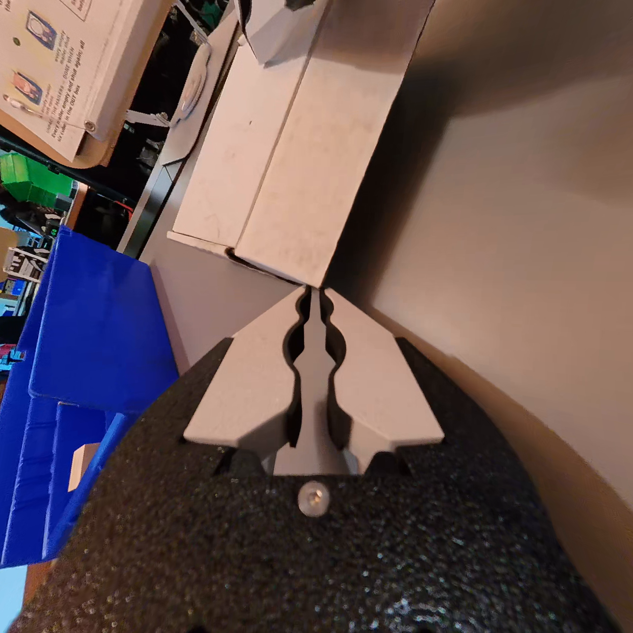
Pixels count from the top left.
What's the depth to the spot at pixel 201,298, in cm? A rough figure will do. 27 cm
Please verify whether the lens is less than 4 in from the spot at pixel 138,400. no
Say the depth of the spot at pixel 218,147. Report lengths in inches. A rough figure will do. 7 in
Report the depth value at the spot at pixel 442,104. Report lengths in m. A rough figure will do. 0.14 m
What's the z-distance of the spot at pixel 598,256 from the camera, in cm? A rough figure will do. 9 cm
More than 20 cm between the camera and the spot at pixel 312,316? no
